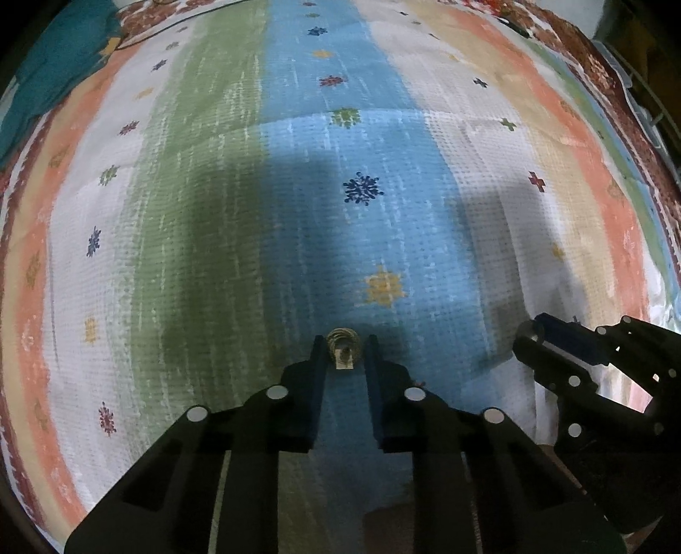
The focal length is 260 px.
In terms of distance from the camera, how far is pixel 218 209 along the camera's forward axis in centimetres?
13.4

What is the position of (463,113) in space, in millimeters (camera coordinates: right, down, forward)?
(96, -136, 165)

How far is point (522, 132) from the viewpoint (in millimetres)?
167

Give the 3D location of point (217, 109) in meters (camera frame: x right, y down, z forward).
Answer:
(-0.098, -0.132, 0.152)

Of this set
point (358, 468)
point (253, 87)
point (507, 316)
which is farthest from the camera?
point (253, 87)

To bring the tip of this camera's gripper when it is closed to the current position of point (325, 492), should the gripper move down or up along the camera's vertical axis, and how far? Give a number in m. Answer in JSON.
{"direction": "down", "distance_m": 0.075}

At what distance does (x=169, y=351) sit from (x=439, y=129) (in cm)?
22.4

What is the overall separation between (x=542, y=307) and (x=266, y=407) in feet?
0.553

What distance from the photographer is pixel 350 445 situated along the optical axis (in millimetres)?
113

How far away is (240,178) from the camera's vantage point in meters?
0.140

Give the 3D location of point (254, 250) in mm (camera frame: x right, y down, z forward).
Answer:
(-47, -16, 131)

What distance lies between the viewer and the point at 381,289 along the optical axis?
133mm

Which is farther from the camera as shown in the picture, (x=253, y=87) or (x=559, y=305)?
(x=253, y=87)

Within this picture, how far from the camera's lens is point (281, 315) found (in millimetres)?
124

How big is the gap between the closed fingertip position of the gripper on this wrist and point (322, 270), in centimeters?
4.2

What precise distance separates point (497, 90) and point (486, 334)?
0.245 m

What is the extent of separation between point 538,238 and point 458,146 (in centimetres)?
8.6

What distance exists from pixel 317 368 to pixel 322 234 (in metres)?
0.072

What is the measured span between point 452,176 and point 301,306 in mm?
122

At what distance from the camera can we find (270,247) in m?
0.132

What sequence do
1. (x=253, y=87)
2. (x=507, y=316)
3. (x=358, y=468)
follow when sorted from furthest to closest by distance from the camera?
1. (x=253, y=87)
2. (x=507, y=316)
3. (x=358, y=468)

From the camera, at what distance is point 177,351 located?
0.112 metres

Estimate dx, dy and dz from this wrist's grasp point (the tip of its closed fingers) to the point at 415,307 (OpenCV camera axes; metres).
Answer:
(0.037, -0.021, 0.002)

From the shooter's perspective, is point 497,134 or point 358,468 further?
point 497,134

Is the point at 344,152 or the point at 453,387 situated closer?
the point at 453,387

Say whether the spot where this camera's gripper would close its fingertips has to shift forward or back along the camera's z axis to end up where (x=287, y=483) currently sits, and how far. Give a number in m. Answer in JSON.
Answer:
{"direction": "back", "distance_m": 0.028}

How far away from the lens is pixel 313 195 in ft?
0.464
